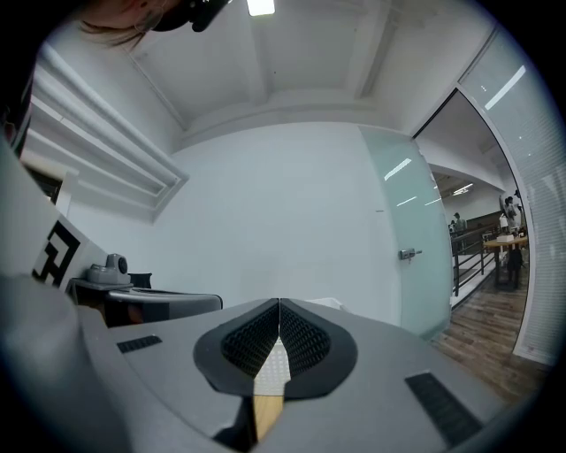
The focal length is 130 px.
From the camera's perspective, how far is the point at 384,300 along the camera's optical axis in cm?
92.2

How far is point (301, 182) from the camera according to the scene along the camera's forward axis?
1085mm

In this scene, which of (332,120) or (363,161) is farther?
(332,120)

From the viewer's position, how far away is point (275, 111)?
1.38 metres

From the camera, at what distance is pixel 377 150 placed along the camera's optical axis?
3.416 feet

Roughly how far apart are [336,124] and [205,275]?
6.494 feet

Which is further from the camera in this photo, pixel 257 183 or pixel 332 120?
pixel 332 120

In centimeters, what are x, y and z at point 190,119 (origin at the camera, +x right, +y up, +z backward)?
(-135.5, 168.4, -141.5)

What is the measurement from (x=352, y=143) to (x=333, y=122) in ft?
1.11

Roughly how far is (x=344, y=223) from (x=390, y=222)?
0.47 meters

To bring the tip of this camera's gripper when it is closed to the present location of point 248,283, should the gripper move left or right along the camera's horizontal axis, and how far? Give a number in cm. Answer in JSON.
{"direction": "left", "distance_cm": 25.3}

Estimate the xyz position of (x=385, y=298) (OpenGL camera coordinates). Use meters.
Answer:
(0.906, -0.585, -0.924)

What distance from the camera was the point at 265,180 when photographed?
3.603 ft

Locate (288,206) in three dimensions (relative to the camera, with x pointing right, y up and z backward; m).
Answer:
(0.059, 0.201, -1.062)

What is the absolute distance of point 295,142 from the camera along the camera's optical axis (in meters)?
1.14

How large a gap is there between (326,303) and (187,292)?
1176 mm

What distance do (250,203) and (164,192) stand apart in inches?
40.62

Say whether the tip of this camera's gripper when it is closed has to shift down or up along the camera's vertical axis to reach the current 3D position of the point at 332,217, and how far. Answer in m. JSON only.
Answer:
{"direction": "up", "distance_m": 0.169}

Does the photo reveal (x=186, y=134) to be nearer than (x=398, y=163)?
No

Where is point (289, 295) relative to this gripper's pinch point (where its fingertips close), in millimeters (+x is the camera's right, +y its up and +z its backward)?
(71, -435, -865)

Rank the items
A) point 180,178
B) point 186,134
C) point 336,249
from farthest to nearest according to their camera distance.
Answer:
point 186,134, point 180,178, point 336,249

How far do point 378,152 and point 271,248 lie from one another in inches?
54.55

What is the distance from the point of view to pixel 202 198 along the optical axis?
110.5cm

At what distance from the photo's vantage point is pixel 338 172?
42.79 inches

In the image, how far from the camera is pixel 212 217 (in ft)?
3.53

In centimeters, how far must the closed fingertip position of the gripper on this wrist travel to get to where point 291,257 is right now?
91.8

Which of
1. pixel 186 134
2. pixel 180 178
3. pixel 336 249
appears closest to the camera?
pixel 336 249
